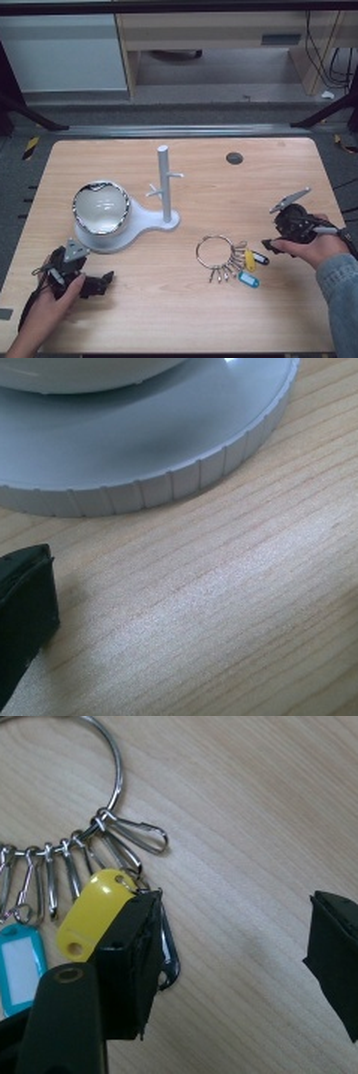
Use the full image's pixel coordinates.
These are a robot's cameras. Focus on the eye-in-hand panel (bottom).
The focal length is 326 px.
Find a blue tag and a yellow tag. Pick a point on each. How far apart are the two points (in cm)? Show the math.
Blue tag: at (18, 965), depth ≈ 14.4 cm
Yellow tag: at (93, 910), depth ≈ 13.9 cm
Difference in the image plane ≈ 4.3 cm
Depth difference = 14.4 - 13.9 = 0.5 cm
Straight-line distance = √(difference in the image plane² + depth difference²) = √(4.3² + 0.5²) = 4.3 cm
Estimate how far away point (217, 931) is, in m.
0.156
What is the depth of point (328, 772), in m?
0.172
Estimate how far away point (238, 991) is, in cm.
15.1
